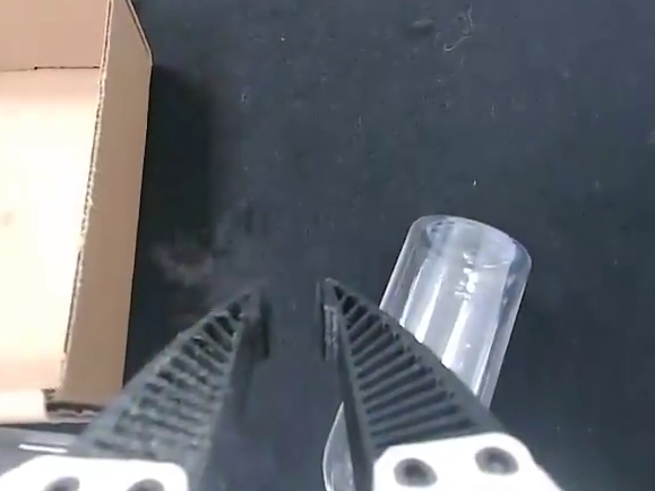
How far away from the viewer does the point at [322, 371] sit?
A. 6 centimeters B. 11 centimeters C. 19 centimeters D. 3 centimeters
C
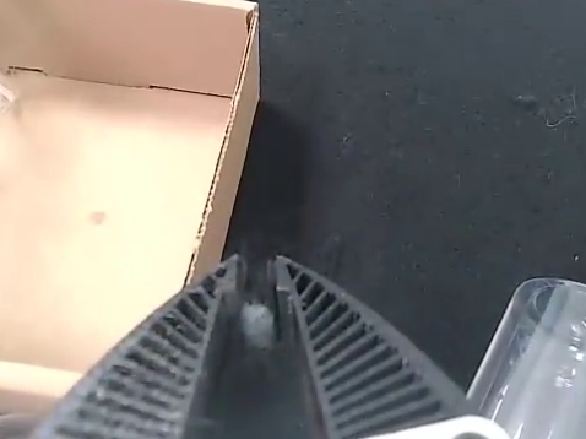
How far away from the viewer does the point at [401, 108] sit?
A. 47 centimeters B. 159 centimeters C. 26 centimeters D. 86 centimeters
C
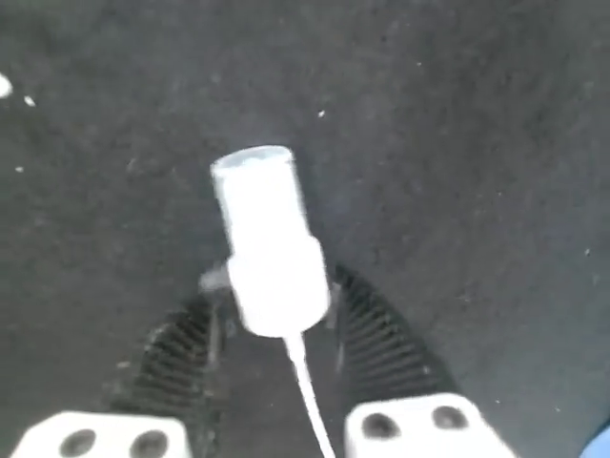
How far away from the viewer does the point at [57, 386] sit?
A. 26 centimeters B. 12 centimeters
B
